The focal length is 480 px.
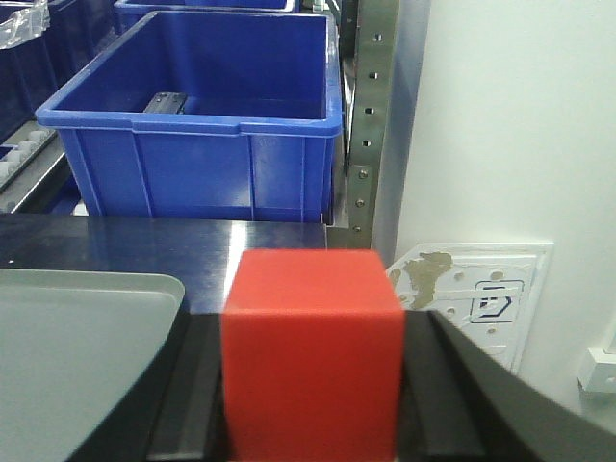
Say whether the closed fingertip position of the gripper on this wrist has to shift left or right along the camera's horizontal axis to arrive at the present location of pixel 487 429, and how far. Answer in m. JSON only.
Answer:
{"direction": "right", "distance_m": 0.029}

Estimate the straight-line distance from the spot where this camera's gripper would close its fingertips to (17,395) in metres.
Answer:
0.342

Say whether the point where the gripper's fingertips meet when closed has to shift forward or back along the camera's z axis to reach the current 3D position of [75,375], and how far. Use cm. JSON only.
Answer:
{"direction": "forward", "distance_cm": 25.9}

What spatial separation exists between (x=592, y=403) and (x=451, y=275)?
47.6 cm

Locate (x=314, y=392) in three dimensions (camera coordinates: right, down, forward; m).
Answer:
(0.001, 0.033, 0.090)

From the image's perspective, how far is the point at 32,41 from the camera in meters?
0.878

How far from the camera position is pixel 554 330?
0.962 metres

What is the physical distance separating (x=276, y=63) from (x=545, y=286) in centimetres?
66.7

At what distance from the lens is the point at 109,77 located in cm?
69.1

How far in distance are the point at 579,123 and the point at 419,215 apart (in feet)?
0.927

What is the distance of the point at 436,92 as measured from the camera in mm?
734

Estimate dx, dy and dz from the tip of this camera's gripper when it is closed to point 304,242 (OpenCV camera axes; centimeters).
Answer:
(-0.5, 0.3, 45.0)

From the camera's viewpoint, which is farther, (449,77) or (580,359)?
(580,359)

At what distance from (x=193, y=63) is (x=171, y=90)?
0.071 meters

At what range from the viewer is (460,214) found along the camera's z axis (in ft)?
2.736

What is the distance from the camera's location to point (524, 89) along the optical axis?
2.384 feet

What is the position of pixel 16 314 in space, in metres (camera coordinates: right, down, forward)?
(-0.263, 0.091, 0.436)

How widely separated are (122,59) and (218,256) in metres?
0.393

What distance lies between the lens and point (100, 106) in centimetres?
66.4

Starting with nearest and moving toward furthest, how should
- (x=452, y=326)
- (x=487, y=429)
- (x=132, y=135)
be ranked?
(x=487, y=429) < (x=452, y=326) < (x=132, y=135)

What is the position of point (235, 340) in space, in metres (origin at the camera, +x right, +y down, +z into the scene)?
(-0.013, 0.023, 0.087)

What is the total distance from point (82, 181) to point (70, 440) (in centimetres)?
35.1

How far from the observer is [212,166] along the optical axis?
57.5 centimetres

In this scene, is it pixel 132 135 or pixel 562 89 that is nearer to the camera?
pixel 132 135

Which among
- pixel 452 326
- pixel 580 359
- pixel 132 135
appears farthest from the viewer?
pixel 580 359

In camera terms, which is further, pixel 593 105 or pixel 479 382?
pixel 593 105

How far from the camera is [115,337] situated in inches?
16.39
